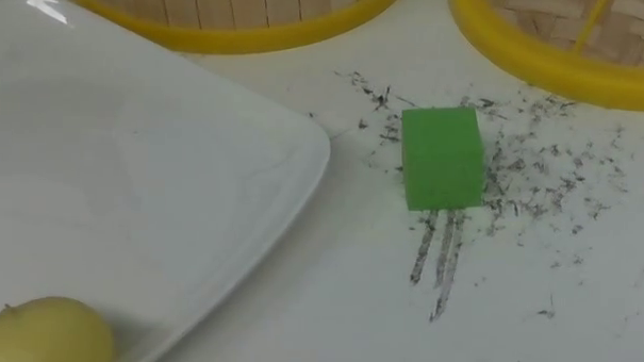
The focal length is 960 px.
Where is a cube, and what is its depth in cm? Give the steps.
Location: (442, 140)
Edge pixels: (441, 109), (444, 209)
Span in the image = √((444 - 441)² + (209 - 109)²) = 100 px
True span ≈ 4.7 cm
Depth = focal length · true span / span in the image = 960 · 4.7 / 100 = 45.1 cm
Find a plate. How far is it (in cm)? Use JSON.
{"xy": [44, 163], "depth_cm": 45.9}
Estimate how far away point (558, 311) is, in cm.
41.2
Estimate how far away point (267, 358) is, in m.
0.388
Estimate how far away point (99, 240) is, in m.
0.426
